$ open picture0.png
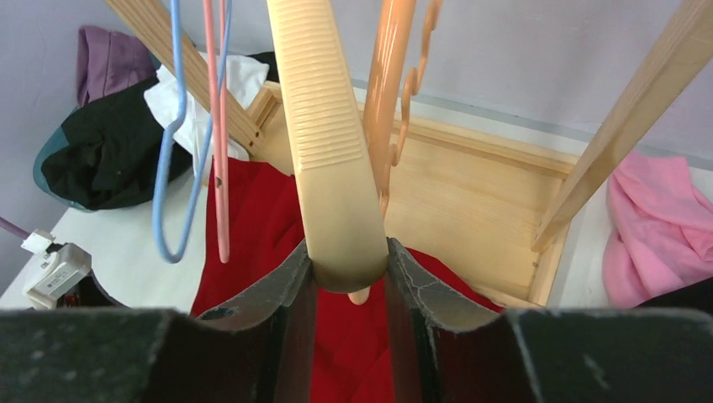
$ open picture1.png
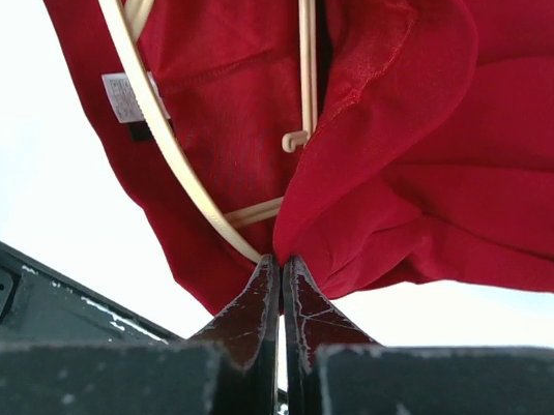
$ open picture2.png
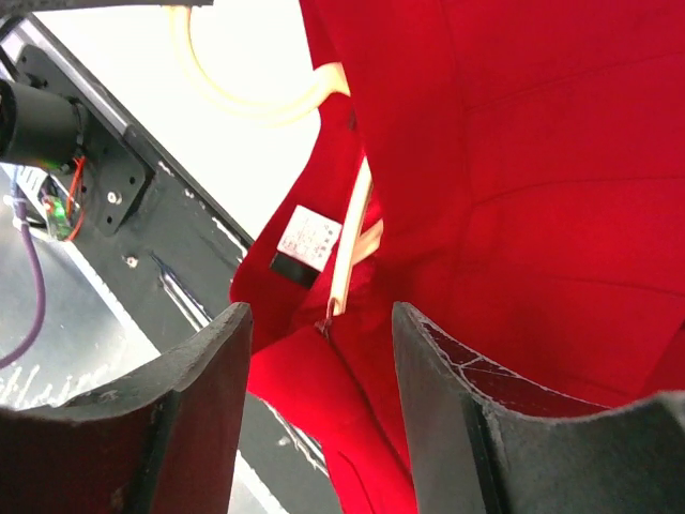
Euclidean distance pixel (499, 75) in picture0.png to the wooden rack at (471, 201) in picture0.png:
0.203 m
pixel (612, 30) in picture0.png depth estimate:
0.430 m
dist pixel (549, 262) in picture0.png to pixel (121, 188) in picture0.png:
0.661 m
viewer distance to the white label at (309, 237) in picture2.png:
0.287 m
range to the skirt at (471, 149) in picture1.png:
0.331 m
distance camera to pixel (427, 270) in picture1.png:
0.342 m
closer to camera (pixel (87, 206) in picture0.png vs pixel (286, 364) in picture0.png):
pixel (286, 364) in picture0.png
